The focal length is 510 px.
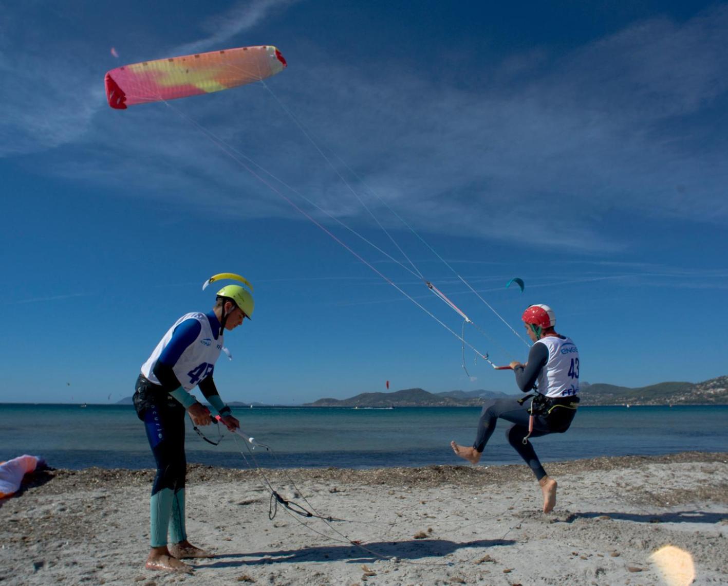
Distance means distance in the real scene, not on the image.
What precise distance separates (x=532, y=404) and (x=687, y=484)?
4.00m

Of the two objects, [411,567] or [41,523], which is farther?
[41,523]

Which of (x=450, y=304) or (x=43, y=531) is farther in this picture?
(x=450, y=304)

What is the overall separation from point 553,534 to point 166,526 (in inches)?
131

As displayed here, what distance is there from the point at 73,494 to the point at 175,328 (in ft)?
14.2

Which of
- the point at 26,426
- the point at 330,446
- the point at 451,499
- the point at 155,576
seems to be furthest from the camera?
the point at 26,426

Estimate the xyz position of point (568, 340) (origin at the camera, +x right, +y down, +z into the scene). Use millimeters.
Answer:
(2133, 494, 5293)

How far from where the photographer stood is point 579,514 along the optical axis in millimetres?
5414

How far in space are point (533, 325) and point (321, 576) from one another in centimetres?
328

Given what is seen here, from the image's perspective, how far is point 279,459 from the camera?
50.5ft

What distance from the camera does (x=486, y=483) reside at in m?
7.90

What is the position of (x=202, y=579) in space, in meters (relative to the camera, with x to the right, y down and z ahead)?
(-1.19, 2.10, 3.73)

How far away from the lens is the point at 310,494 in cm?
709

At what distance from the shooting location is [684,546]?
4078 millimetres

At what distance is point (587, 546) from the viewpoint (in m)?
4.19

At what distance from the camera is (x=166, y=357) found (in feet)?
13.4

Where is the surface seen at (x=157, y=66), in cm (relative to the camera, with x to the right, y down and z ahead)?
(-294, -323, 727)

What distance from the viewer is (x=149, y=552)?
14.1 feet

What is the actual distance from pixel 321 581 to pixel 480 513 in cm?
270

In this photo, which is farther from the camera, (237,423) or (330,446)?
(330,446)

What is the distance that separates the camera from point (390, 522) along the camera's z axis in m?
5.46

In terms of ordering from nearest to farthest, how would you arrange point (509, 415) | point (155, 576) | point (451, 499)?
1. point (155, 576)
2. point (509, 415)
3. point (451, 499)

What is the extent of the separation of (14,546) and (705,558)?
5896 mm
